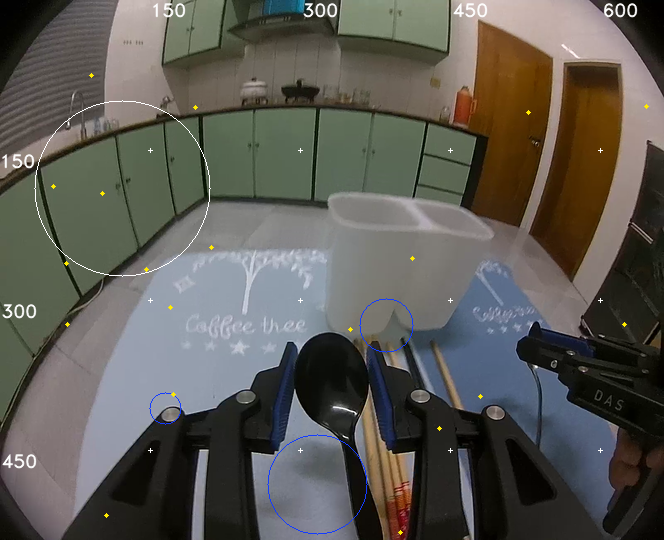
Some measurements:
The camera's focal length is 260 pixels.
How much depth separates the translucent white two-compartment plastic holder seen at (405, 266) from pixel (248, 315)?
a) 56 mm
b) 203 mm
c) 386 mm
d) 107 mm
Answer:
a)
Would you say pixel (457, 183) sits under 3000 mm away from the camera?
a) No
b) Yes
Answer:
b)
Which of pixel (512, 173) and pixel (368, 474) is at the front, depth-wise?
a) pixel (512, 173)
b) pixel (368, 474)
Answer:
b)
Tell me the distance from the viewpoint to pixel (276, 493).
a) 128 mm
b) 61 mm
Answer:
a)
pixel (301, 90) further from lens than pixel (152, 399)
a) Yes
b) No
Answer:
a)
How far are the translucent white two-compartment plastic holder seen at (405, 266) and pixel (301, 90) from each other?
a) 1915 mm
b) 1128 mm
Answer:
a)
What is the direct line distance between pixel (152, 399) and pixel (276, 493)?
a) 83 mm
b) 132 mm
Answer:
b)
